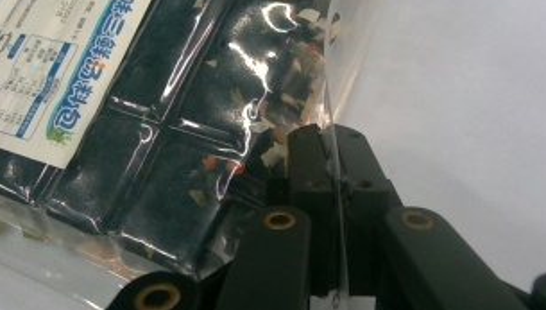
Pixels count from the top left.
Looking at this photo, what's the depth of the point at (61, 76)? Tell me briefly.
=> Maybe 12.6 centimetres.
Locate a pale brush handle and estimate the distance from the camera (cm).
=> I can't find the pale brush handle in this picture.
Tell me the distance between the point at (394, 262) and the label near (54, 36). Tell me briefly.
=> ~13.0 centimetres
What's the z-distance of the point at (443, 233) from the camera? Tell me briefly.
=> Depth: 6.6 centimetres.
